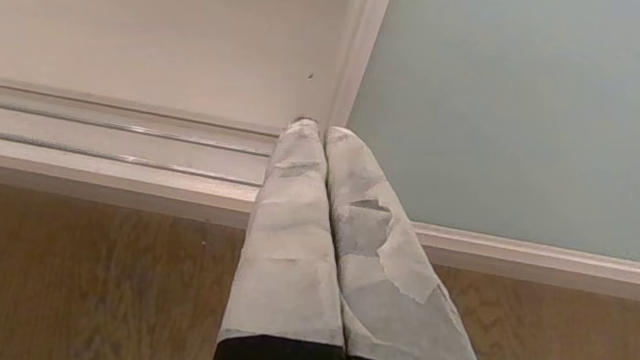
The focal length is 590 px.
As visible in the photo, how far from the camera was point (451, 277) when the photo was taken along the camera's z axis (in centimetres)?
72.5

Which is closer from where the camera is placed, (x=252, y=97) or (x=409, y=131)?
(x=409, y=131)

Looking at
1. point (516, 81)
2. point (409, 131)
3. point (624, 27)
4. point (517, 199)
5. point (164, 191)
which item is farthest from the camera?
point (164, 191)

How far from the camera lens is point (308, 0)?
2.552 ft

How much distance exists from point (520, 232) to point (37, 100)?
1.867 ft

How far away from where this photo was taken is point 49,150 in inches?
25.65

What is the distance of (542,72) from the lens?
1.362 ft

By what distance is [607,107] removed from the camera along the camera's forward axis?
44.2 centimetres

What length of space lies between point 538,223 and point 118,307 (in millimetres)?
467

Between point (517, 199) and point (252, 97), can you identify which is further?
point (252, 97)

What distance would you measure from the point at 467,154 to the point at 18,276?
0.51 meters

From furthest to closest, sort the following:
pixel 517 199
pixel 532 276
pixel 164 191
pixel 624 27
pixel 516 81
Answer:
pixel 532 276 → pixel 164 191 → pixel 517 199 → pixel 516 81 → pixel 624 27

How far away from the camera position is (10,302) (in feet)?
2.10

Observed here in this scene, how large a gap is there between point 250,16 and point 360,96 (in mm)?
354

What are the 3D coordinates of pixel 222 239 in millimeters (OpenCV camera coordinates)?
(-120, 72, 709)

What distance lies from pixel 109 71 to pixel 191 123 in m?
0.12

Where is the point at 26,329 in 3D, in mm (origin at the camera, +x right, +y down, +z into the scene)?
(-330, 168, 630)

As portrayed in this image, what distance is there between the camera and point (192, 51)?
2.364 ft

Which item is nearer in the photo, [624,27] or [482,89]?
[624,27]

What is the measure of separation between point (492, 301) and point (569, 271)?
0.09 m

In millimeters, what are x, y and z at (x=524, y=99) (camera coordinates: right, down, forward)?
(148, -59, 444)

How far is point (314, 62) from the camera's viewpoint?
29.09 inches

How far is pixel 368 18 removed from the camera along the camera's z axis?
1.247 feet
